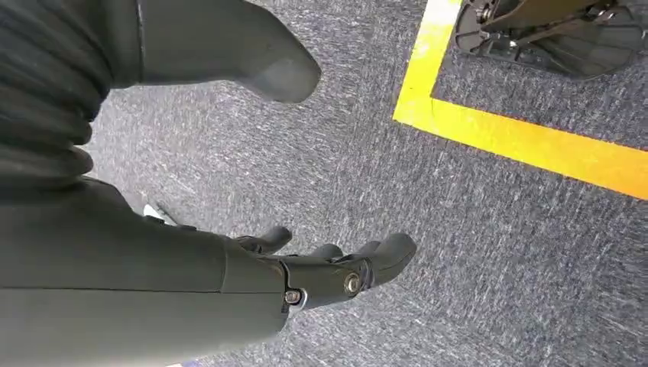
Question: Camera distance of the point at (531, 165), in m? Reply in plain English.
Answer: The point at (531, 165) is at a depth of 0.506 m.

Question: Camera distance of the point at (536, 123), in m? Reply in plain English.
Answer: The point at (536, 123) is at a depth of 0.498 m.

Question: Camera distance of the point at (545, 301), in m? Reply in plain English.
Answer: The point at (545, 301) is at a depth of 0.512 m.

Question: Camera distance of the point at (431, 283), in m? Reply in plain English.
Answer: The point at (431, 283) is at a depth of 0.619 m.

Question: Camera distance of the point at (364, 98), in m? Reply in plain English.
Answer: The point at (364, 98) is at a depth of 0.665 m.

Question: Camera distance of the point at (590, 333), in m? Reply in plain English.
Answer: The point at (590, 333) is at a depth of 0.484 m.

